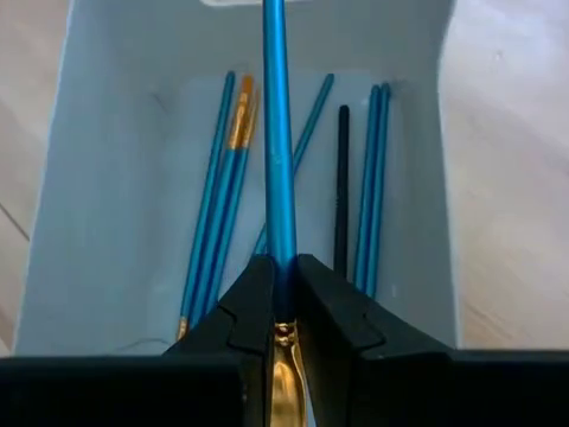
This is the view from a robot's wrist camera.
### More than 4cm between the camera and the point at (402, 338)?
Yes

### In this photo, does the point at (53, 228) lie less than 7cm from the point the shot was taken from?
No

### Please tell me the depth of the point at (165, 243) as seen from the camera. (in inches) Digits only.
7.8

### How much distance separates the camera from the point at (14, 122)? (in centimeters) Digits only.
22.3

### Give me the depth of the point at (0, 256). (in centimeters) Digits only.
20.4

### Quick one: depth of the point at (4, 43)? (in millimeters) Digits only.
237

